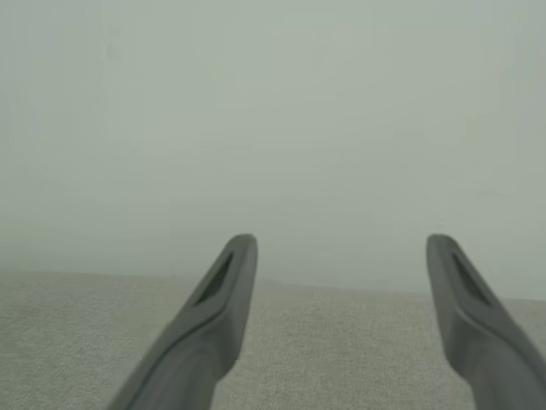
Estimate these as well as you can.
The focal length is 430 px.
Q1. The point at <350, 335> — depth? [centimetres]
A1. Approx. 37.9 centimetres.

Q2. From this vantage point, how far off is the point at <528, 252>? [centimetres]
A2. Approx. 58.3 centimetres.

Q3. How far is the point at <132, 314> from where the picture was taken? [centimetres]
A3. Approx. 43.9 centimetres.

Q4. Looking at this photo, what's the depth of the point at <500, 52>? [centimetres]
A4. Approx. 51.5 centimetres.

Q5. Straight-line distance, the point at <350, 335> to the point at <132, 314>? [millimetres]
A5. Approx. 217 millimetres.

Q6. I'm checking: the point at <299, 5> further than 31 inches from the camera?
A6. No.

